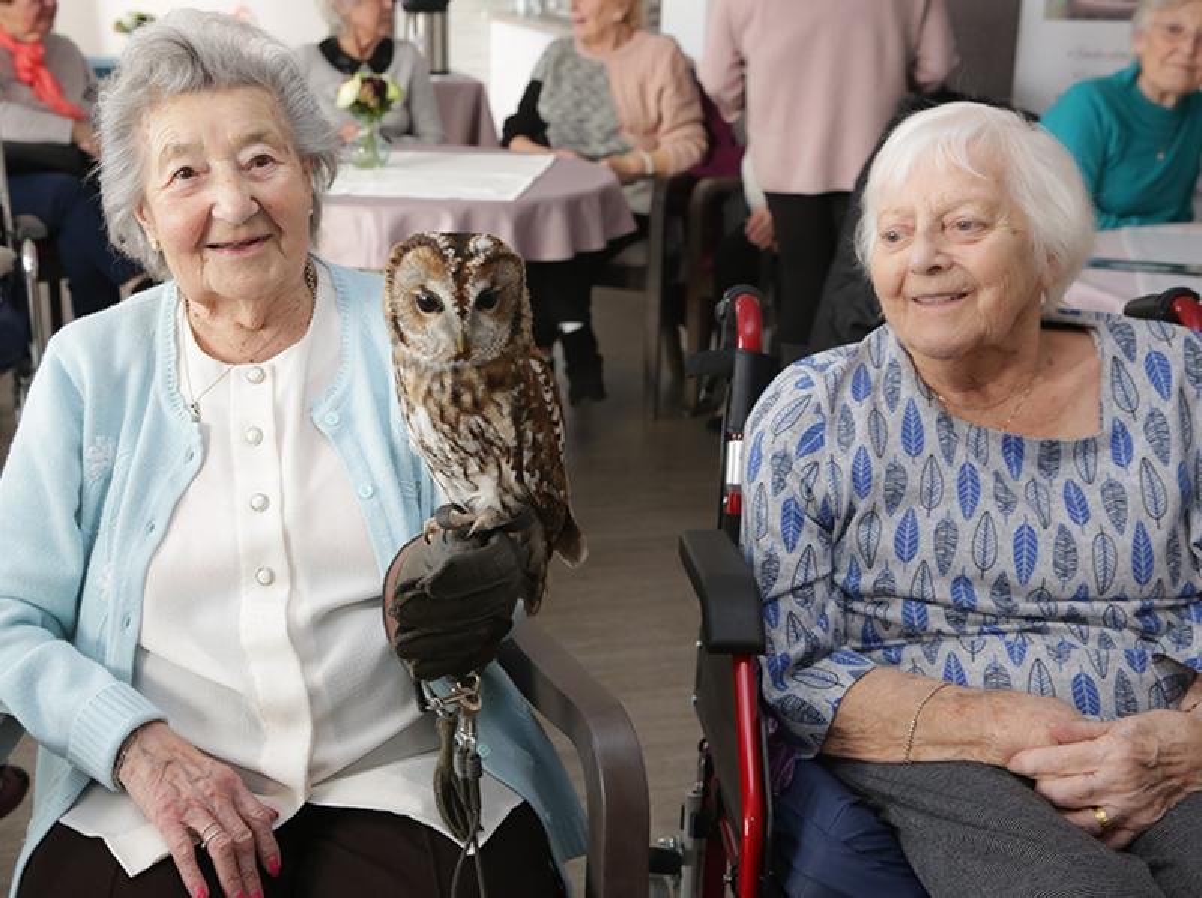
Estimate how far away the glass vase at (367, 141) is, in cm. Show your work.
Endpoints: (371, 120), (371, 168)
Real size ~ 12.9 cm
Size in pixels = 168 - 120 = 48 px
Focal length ~ 1430 px
Depth = focal length * real size / size in pixels = 1430 * 12.9 / 48 = 384.3 cm
